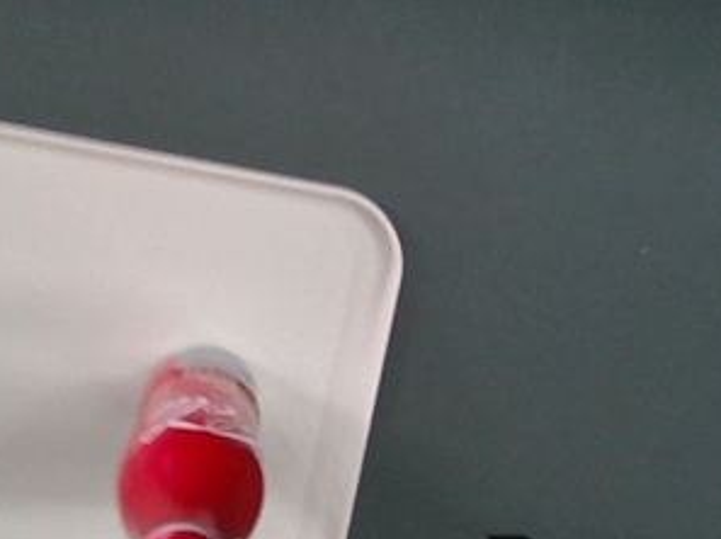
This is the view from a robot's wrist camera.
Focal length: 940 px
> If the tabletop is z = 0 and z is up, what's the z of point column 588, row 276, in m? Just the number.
0.000
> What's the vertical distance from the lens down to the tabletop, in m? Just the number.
0.404
